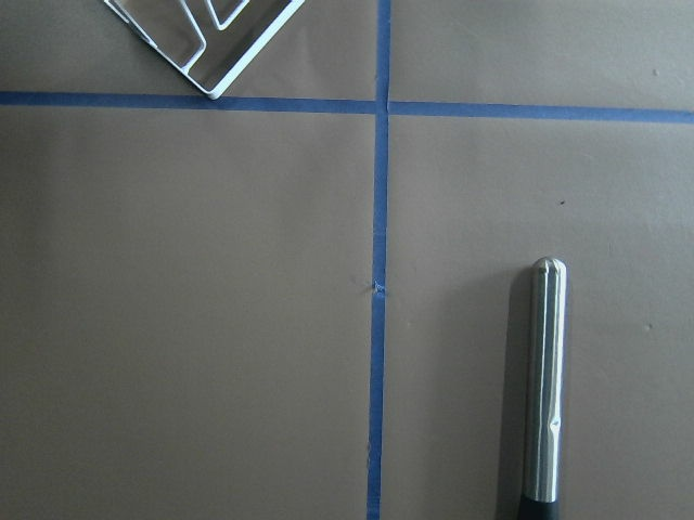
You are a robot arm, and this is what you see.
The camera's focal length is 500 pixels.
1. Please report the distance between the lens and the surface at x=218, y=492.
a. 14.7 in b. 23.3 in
a.
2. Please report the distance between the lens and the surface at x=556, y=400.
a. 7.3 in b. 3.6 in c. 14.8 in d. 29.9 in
c.
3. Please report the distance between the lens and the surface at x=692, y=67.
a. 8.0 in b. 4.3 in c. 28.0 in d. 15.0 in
d.
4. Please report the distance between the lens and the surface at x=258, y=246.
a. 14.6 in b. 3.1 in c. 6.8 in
a.
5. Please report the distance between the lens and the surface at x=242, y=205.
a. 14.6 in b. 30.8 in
a.
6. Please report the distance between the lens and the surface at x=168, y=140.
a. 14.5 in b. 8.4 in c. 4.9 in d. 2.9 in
a.
